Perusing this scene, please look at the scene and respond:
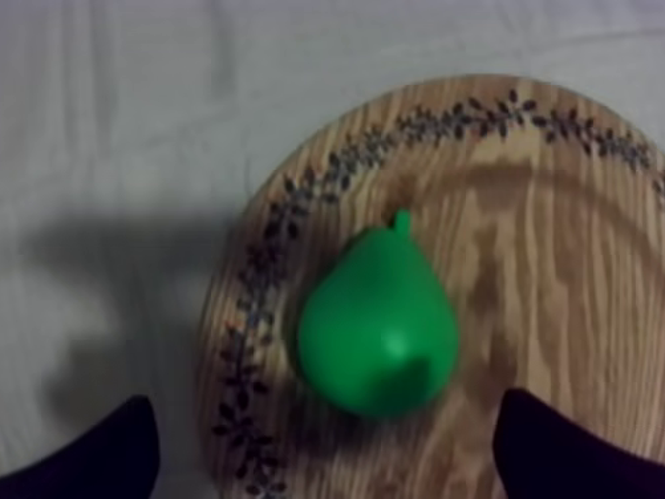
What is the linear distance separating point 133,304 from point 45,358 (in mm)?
65

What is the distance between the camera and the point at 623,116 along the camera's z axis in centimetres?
26.2

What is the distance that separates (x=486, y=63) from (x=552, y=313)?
0.461 feet

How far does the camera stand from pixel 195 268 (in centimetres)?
25.5

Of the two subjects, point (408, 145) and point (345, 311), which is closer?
point (345, 311)

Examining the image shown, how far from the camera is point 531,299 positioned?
0.801 feet

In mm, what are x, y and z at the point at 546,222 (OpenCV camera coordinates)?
(109, -14, 247)

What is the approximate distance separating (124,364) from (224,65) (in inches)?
6.74

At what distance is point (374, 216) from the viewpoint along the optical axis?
245mm

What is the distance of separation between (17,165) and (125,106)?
0.253 ft

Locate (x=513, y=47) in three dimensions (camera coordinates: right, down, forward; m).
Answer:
(0.104, -0.116, 0.266)

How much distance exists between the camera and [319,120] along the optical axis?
0.26 metres

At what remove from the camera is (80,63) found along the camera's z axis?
0.27 meters

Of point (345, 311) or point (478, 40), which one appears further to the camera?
point (478, 40)

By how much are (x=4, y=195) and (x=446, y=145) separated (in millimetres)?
253

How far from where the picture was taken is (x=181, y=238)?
0.26 metres

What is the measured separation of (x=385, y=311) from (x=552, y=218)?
0.358ft

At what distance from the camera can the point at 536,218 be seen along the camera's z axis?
0.25 meters

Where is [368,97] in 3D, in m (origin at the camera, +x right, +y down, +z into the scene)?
(0.019, -0.080, 0.263)

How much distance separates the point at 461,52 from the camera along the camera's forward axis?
266mm
